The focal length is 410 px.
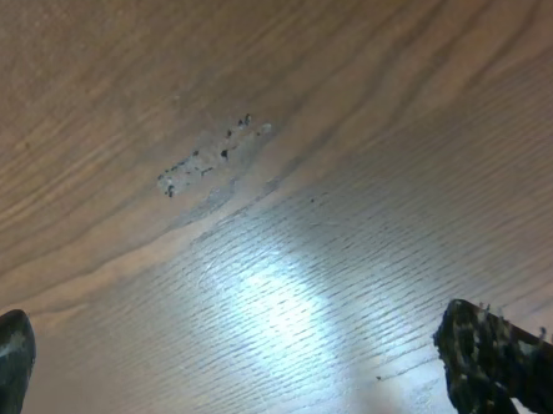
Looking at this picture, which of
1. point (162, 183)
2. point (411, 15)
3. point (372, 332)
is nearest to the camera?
point (411, 15)

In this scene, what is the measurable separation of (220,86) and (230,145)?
3.5cm

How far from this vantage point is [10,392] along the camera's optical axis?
0.264 ft

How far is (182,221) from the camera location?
0.862ft

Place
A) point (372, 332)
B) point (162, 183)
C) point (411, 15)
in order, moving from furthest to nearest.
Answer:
point (372, 332), point (162, 183), point (411, 15)

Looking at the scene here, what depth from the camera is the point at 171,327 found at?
291mm

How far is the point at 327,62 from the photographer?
0.769 feet

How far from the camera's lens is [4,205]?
0.252 m

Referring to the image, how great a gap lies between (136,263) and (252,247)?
81mm

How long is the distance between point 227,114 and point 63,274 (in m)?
0.164

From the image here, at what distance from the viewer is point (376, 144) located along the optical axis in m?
0.252

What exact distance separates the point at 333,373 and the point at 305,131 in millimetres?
183

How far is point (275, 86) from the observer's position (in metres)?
0.237

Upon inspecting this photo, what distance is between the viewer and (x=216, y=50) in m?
0.228

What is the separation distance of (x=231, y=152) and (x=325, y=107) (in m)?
0.062

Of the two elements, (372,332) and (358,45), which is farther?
(372,332)

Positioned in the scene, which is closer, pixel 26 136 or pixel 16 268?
pixel 26 136

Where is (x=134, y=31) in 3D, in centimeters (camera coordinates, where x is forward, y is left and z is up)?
(22.1, 8.1, 10.1)

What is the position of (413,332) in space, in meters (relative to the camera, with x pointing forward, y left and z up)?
(0.301, -0.096, -0.088)

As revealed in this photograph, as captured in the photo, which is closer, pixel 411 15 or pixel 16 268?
pixel 411 15

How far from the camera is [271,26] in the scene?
226mm

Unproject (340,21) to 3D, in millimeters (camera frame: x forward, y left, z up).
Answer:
(227, -35, 103)

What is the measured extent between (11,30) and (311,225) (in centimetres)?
21.6
